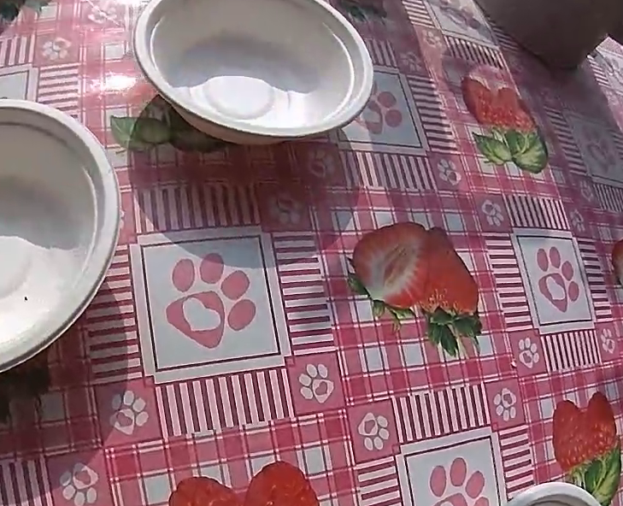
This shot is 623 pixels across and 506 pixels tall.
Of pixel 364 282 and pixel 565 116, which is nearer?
pixel 364 282

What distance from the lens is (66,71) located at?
10.85 inches

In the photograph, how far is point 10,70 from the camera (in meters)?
0.265

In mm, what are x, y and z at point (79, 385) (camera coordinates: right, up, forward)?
(-105, -56, 217)

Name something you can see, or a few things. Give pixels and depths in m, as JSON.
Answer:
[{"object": "smaller white bowl", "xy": [254, 60], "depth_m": 0.319}]

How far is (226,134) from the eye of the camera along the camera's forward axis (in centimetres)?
26.1

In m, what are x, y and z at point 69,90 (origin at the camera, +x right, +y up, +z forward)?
(-0.134, 0.101, 0.271)

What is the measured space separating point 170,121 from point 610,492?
0.373 metres

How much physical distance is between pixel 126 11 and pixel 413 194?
21.9 centimetres

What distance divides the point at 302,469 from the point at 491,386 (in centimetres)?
12.8

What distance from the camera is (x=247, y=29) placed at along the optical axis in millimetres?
322

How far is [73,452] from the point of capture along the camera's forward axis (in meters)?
0.205

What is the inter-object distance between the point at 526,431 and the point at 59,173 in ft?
0.968

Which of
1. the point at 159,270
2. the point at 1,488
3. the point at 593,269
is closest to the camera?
the point at 1,488

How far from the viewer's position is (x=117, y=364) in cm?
22.6

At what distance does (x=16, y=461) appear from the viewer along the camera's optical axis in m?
0.193

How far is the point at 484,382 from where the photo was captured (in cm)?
29.1

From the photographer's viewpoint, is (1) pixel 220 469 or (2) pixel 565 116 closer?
(1) pixel 220 469
